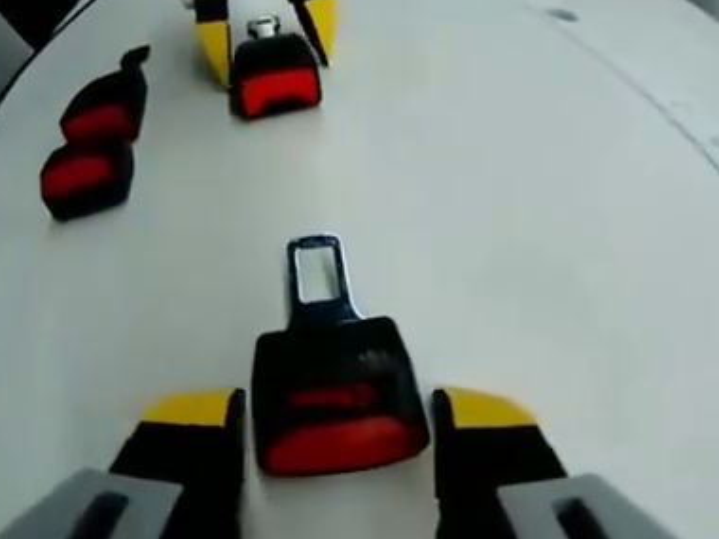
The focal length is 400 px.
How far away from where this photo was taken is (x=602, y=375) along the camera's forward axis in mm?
133

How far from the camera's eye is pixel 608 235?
168 mm

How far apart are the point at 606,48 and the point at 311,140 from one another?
0.31 metres

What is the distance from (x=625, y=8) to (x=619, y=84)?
0.946ft

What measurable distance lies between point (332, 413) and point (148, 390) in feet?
0.25

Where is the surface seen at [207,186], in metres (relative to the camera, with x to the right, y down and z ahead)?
(-0.076, -0.041, 0.187)

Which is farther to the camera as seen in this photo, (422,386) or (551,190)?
(551,190)

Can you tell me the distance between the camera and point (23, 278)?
0.506ft

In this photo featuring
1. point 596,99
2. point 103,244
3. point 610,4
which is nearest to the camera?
point 103,244

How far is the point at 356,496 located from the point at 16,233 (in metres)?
0.23

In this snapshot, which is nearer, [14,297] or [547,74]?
[14,297]

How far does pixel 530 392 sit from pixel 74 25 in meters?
0.63

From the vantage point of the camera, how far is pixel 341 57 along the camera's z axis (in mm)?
256

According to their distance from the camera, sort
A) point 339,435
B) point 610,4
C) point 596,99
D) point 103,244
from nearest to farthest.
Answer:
point 339,435 < point 103,244 < point 596,99 < point 610,4

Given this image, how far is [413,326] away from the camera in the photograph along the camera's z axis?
0.15 metres

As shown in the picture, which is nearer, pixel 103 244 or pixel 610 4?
pixel 103 244

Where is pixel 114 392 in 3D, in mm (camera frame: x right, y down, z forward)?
(-93, 51, 129)

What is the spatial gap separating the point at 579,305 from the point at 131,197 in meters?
0.22

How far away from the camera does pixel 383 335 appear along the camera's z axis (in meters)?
0.12

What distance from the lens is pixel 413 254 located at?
165mm

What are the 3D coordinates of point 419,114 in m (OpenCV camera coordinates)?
(0.036, -0.088, 0.216)

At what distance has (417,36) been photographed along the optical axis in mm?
275

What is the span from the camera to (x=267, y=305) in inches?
5.99
